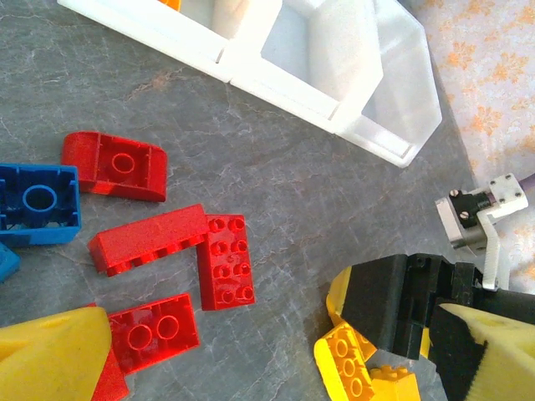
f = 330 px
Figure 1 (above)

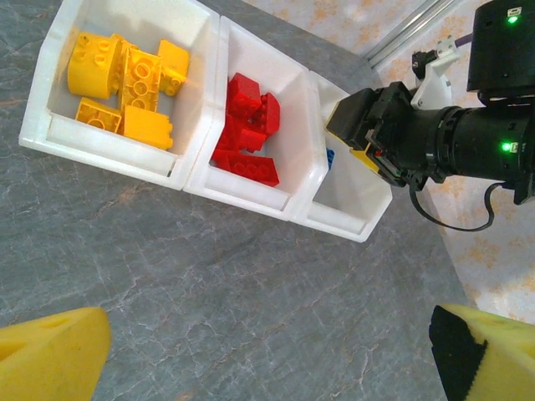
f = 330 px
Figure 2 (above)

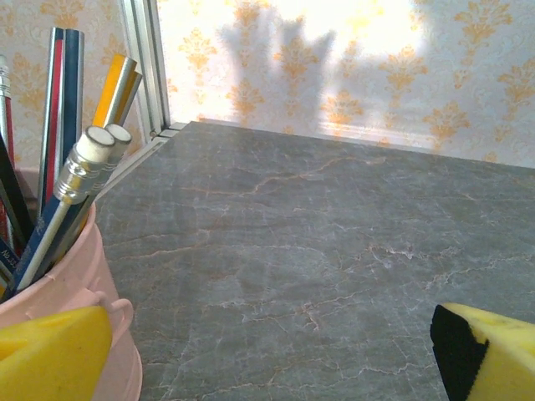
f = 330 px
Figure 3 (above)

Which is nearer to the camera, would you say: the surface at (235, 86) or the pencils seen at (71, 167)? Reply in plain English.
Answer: That's the pencils seen at (71, 167).
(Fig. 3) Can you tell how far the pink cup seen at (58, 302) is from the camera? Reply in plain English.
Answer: 4.2 in, roughly.
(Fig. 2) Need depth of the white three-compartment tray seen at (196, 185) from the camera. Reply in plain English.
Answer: Looks like 11.3 in.
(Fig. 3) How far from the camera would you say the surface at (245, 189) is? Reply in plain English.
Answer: Close to 13.9 in.
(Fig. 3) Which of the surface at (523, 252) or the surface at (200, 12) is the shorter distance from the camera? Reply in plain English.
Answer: the surface at (523, 252)
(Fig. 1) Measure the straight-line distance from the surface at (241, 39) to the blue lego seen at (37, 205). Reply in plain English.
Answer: About 6.9 in, straight-line.
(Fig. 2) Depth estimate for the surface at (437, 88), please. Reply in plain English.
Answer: I'd estimate 12.6 in.
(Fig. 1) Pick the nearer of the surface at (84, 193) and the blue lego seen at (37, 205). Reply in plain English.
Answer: Closer: the blue lego seen at (37, 205)
